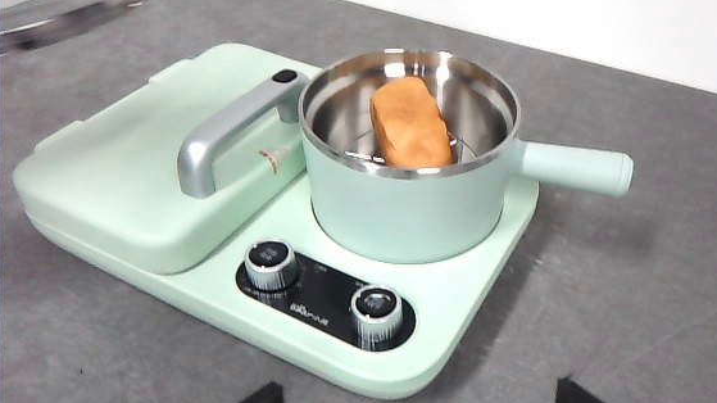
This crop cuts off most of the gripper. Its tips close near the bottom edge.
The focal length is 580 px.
Right now, the orange-brown potato is 30.7 cm from the gripper tips.
